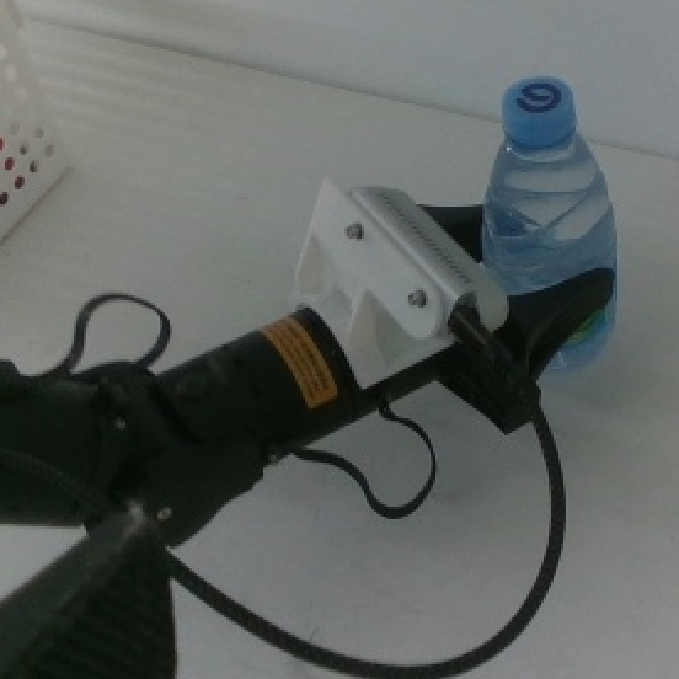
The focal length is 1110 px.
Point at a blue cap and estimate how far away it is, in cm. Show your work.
Location: (537, 102)
Edge pixels: (503, 113), (574, 113)
Apparent size = 574 - 503 = 71 px
Real size ~ 2.9 cm
Depth = focal length * real size / apparent size = 1110 * 2.9 / 71 = 45.3 cm
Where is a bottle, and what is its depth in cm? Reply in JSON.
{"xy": [549, 227], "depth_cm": 49.2}
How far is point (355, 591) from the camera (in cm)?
53.0
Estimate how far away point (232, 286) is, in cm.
66.3
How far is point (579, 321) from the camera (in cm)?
50.7
